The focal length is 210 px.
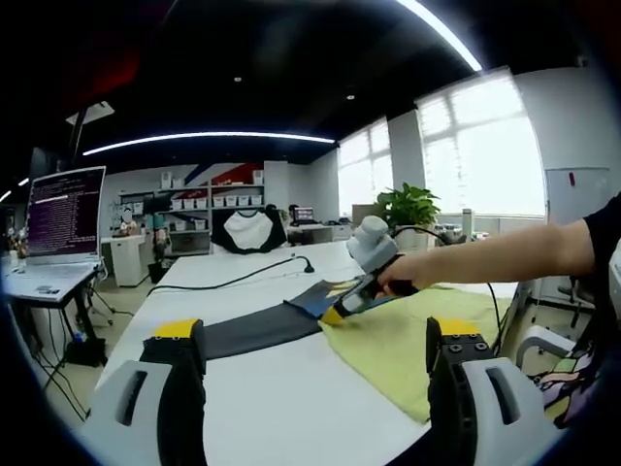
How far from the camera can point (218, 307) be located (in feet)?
1.330

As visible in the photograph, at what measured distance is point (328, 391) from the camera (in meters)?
0.181

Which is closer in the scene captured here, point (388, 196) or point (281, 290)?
point (281, 290)

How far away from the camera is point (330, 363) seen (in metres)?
0.236

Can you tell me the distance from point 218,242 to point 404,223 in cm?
106.4

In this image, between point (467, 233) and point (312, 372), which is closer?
point (312, 372)

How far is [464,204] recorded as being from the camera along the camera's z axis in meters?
2.072

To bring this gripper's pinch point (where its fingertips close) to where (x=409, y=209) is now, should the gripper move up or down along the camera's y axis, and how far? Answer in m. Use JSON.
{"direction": "up", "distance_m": 0.165}

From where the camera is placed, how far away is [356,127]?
12.400 ft

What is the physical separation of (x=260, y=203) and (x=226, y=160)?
5.187 feet

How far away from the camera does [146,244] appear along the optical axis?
2769 mm

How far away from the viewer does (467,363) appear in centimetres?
5.0

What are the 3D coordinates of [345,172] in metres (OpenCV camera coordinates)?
(0.626, -1.295, 4.401)

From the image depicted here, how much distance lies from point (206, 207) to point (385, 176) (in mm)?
4165

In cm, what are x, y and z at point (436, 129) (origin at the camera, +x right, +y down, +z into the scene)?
(166.9, -142.1, 227.0)

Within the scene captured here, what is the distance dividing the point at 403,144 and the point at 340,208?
2228mm

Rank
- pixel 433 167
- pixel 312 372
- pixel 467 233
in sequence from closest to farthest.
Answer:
pixel 312 372 < pixel 467 233 < pixel 433 167

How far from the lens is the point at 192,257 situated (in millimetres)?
961

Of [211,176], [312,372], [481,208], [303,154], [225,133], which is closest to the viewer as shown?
[312,372]

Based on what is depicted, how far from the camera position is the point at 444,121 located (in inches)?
82.89

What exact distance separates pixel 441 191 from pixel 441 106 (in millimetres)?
1249

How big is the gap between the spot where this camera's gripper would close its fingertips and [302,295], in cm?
37.3

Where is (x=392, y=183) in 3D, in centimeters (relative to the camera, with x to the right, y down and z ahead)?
(125.7, -78.2, 321.8)

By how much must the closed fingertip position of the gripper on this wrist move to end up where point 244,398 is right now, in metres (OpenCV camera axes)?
(-0.081, 0.140, 0.037)

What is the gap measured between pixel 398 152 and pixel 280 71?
215.6 cm

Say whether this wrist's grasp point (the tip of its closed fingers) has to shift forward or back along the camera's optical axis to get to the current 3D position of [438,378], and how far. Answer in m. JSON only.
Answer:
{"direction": "back", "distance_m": 0.066}

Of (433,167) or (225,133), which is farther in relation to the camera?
(225,133)
